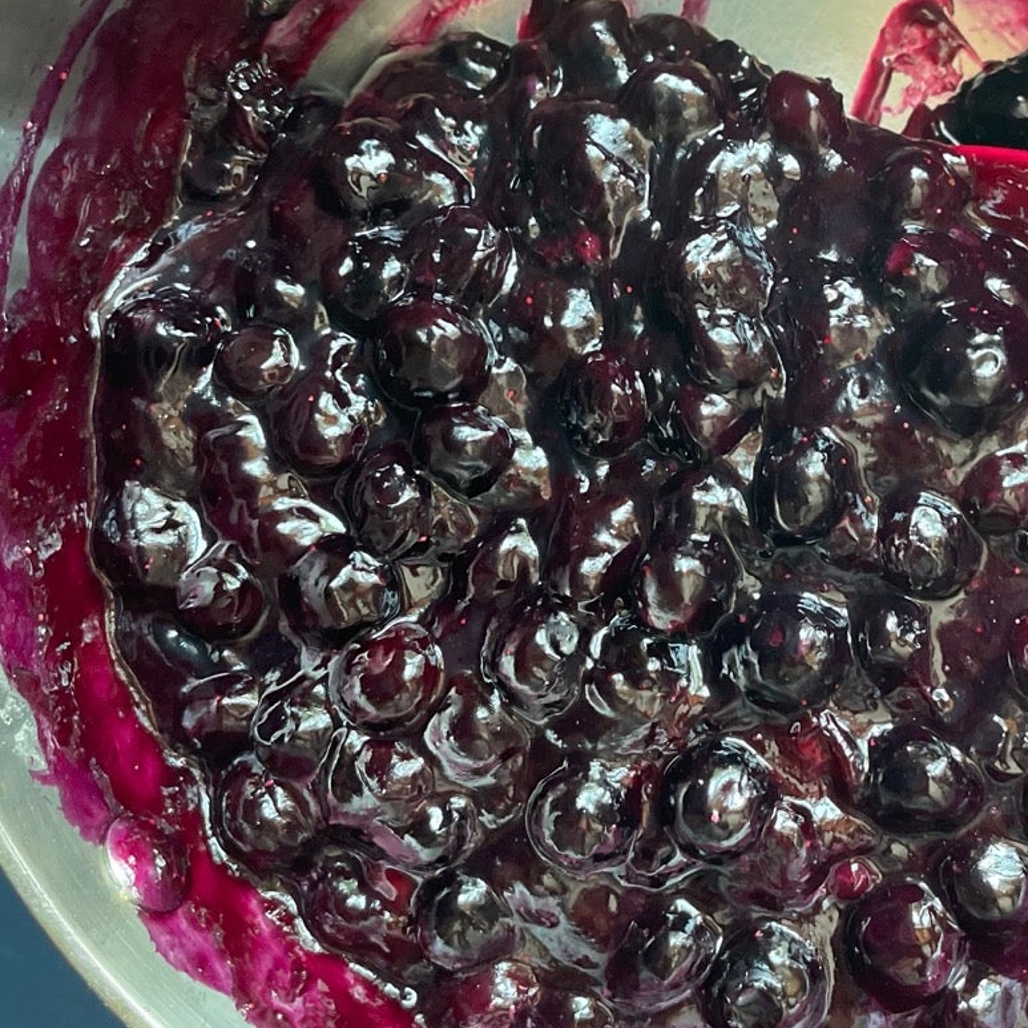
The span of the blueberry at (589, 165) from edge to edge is 0.012m.
